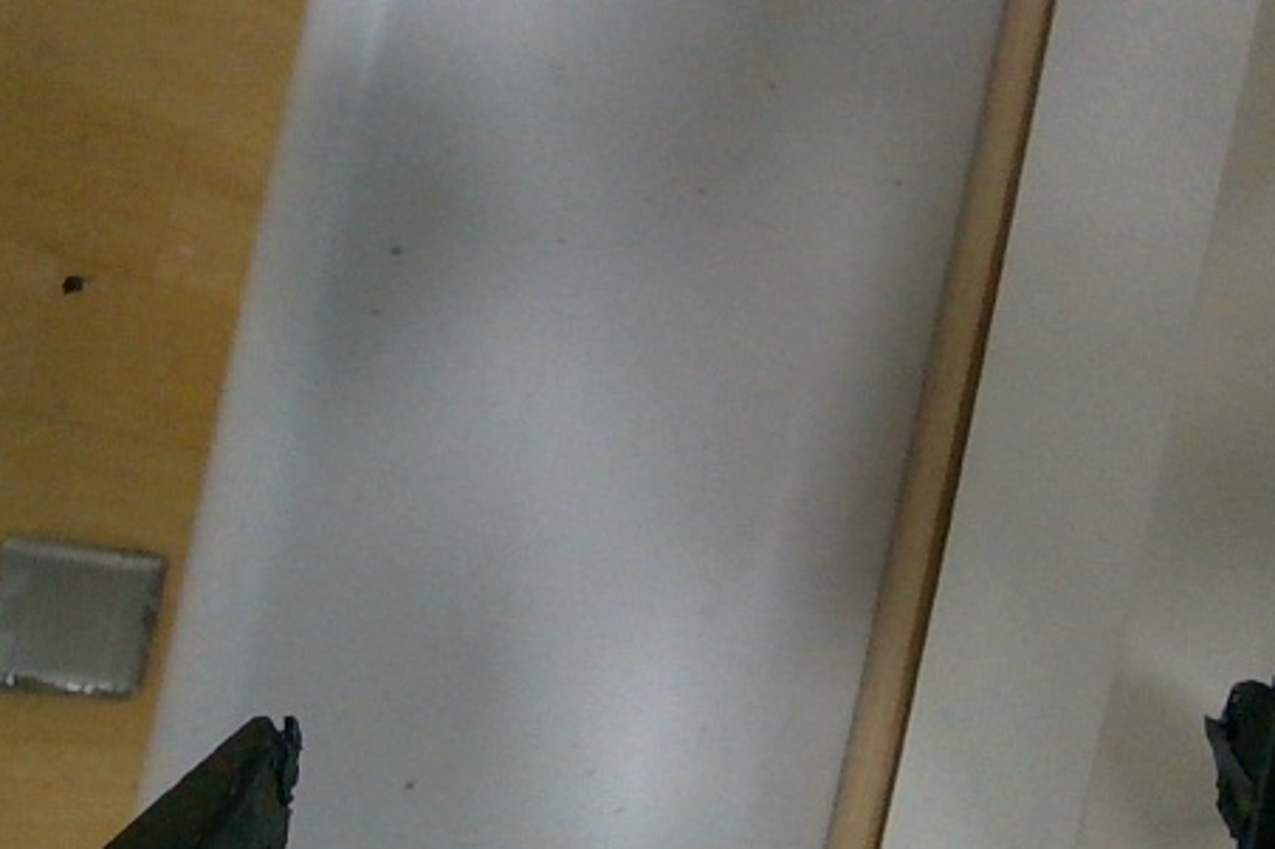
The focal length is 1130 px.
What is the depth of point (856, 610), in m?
0.276
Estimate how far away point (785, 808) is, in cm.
26.8
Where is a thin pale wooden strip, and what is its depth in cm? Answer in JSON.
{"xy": [937, 489], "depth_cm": 27.2}
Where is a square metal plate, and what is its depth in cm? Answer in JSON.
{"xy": [71, 616], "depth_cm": 85.1}
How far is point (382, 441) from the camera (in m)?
0.209
